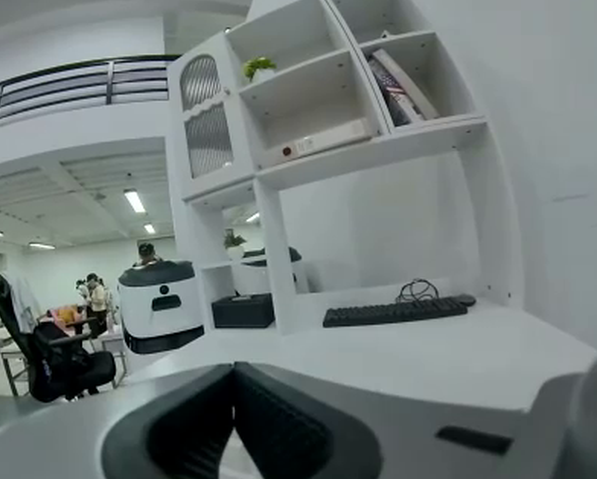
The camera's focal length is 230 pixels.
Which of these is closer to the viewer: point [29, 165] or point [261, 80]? point [261, 80]
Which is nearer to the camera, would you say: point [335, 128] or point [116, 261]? point [335, 128]
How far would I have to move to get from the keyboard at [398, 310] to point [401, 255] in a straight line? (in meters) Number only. 0.54
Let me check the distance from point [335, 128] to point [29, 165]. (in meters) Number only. 3.07
